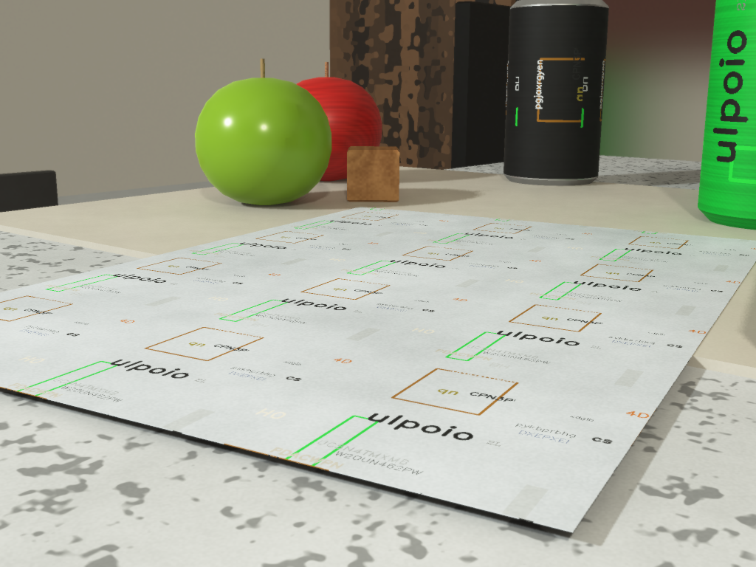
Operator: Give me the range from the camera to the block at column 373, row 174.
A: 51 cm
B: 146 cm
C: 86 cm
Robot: A: 51 cm
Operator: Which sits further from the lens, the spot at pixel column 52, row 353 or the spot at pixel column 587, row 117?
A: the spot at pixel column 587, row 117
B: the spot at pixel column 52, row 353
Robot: A: the spot at pixel column 587, row 117
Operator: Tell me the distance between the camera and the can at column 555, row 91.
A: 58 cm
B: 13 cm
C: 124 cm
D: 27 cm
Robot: A: 58 cm
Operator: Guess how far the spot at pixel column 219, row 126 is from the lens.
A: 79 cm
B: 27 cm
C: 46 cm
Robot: C: 46 cm
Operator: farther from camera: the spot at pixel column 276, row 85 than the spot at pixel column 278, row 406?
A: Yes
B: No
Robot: A: Yes
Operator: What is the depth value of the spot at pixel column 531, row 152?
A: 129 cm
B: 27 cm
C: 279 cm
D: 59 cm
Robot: D: 59 cm
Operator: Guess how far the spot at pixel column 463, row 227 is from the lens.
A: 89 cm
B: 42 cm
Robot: B: 42 cm
